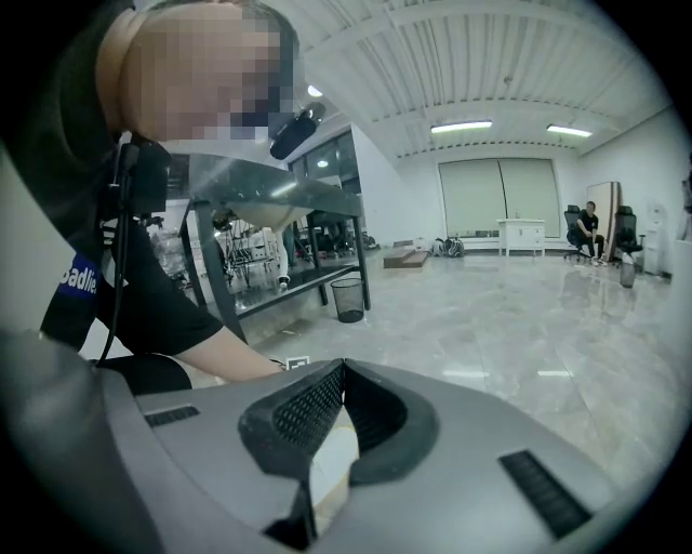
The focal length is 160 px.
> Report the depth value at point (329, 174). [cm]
About 582.4 cm.
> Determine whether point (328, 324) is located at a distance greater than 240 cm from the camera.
nope
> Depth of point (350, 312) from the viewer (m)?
Somewhere near 1.116 m.
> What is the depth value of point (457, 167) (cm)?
About 361.1 cm.
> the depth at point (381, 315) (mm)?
Roughly 1167 mm.
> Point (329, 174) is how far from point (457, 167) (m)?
Estimated: 4.570 m.
